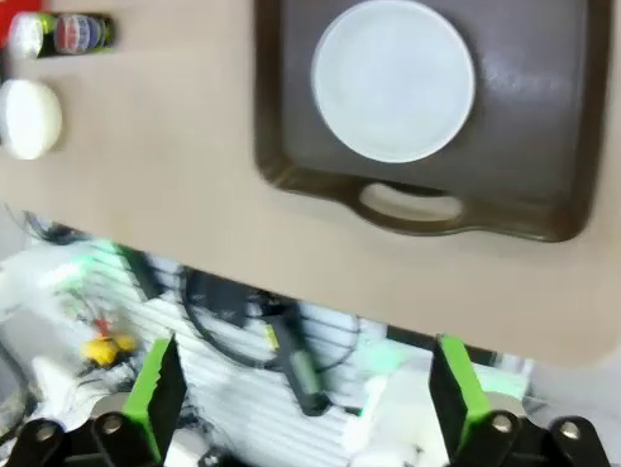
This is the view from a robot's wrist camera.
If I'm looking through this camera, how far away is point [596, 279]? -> ~32.7 centimetres
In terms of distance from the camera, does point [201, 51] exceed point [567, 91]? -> Yes
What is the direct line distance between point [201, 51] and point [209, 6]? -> ~4.5 centimetres
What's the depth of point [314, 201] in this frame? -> ~42.6 centimetres
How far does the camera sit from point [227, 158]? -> ~45.5 centimetres
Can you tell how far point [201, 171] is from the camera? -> ~47.5 centimetres
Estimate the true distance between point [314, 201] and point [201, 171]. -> ~13.3 centimetres
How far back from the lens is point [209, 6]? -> ~40.0 centimetres
